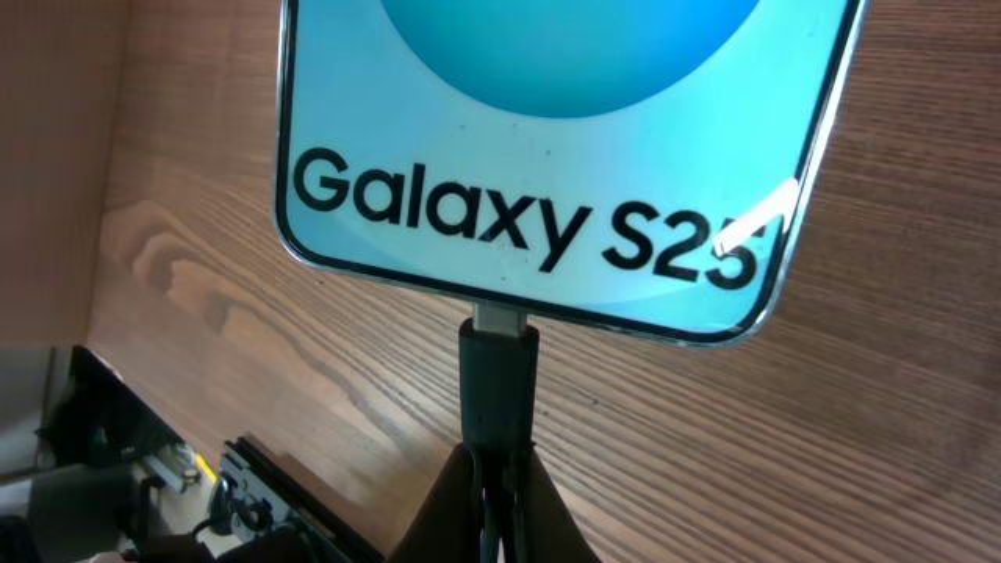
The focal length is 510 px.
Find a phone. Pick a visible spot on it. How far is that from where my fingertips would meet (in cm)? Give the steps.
Where the fingertips would meet: pixel (494, 466), depth ~ 9.5 cm
Phone: pixel (548, 161), depth ~ 6.7 cm
Ahead = object depth - fingertip depth = 6.7 - 9.5 = -2.8 cm
Right of the fingertips ~ 0.7 cm
Down from the fingertips ~ -5.0 cm
Straight-line distance = sqrt(ahead**2 + right**2 + down**2) = sqrt((-2.8)**2 + 0.7**2 + (-5.0)**2) = 5.8 cm
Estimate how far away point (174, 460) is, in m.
2.261
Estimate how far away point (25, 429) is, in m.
2.163
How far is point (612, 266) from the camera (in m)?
0.067
